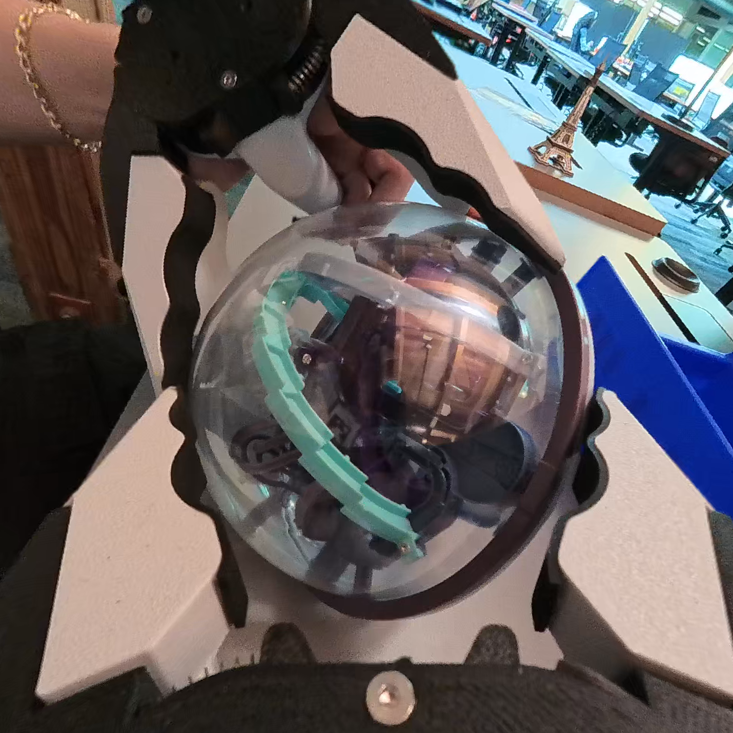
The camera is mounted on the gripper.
Estimate how far from the lens pixel (717,574) is. Reply in plain English.
The photo places pixel (717,574) at a depth of 2.4 inches.
Estimate the camera's range to pixel (202,25). Reply in plain English.
In camera coordinates, pixel (202,25) has a depth of 6.1 inches.
Give me the direct distance from pixel (473,327) to pixel (100,75). Reply in plain English.
The direct distance between pixel (473,327) and pixel (100,75) works out to 9.7 inches.
For this image, determine the depth of pixel (100,75). Reply in plain English.
The photo places pixel (100,75) at a depth of 9.4 inches.
distance from pixel (516,445) to pixel (202,25)? Reply in plain English.
From pixel (516,445) to pixel (202,25) it is 6.7 inches.
